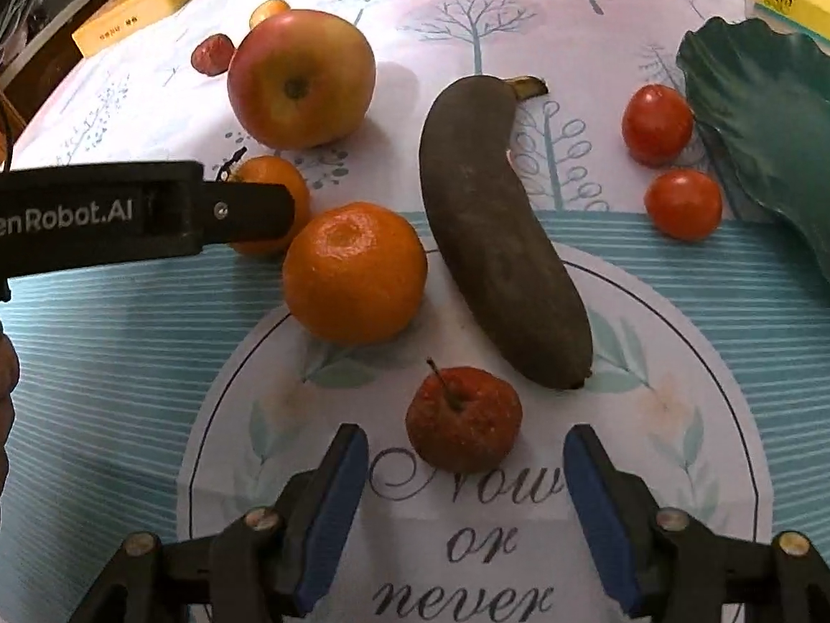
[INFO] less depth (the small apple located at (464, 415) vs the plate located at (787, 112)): the small apple
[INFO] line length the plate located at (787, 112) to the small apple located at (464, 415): 10.0 inches
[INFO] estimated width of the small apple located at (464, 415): 1.2 inches
